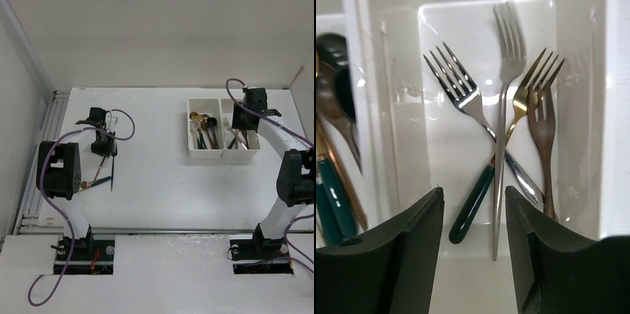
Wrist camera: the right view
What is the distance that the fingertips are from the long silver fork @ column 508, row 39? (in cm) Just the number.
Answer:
14.6
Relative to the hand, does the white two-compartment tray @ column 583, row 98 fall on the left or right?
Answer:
right
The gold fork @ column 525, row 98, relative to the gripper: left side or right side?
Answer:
right
